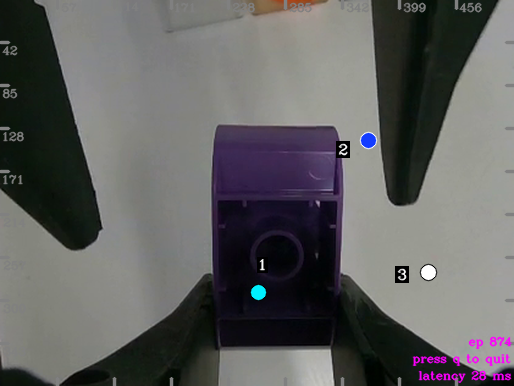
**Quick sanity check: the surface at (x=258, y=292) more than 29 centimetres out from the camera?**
No

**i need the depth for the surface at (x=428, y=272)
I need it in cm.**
35.8 centimetres

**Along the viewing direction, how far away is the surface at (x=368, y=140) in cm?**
39.7 centimetres

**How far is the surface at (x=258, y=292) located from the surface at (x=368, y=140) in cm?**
29.4 centimetres

